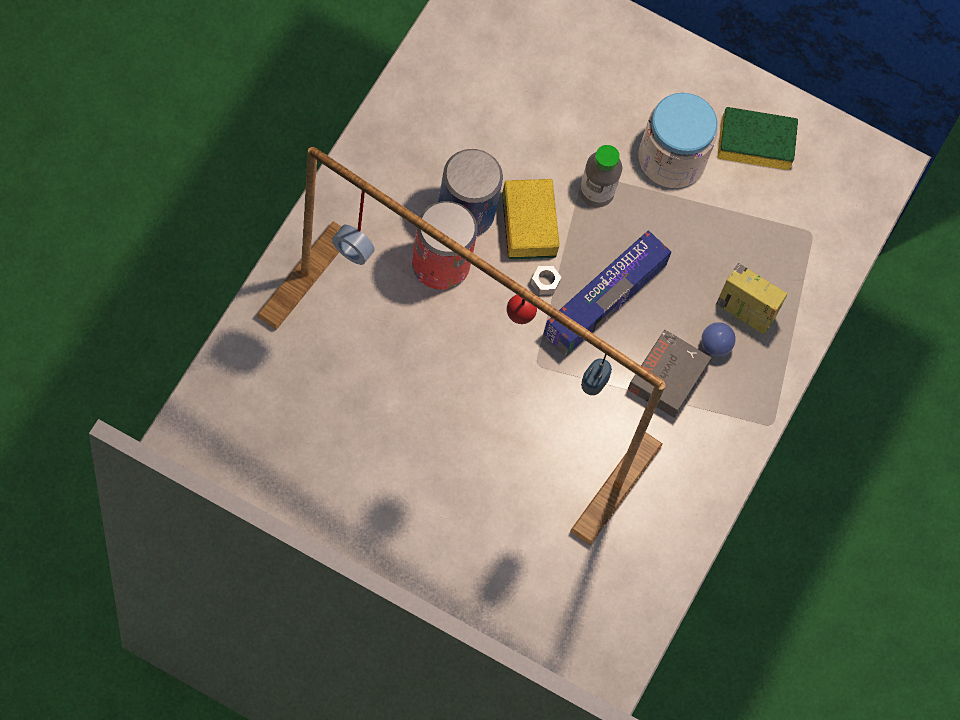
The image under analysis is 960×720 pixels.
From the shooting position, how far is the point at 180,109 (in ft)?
13.029

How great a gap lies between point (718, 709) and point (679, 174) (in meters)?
0.913

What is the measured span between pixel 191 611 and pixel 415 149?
0.668 m

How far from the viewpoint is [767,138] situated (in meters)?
3.216

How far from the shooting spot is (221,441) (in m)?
3.026

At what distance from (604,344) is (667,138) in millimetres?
472

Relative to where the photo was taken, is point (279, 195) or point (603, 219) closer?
point (603, 219)

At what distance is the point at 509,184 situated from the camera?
3153 mm

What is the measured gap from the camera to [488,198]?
3.063m

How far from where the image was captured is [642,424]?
2.830 meters

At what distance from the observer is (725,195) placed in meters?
3.214

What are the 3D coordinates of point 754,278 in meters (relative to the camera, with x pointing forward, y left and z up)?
(3.087, -0.340, 0.101)

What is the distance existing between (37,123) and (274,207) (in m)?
0.399

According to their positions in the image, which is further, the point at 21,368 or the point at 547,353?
the point at 21,368

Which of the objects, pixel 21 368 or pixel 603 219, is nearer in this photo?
pixel 603 219

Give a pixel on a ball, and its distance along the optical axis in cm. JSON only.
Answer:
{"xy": [718, 339], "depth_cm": 309.1}

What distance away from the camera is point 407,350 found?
3.093m

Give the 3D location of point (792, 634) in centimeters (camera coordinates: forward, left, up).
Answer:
(373.3, -46.8, -41.1)
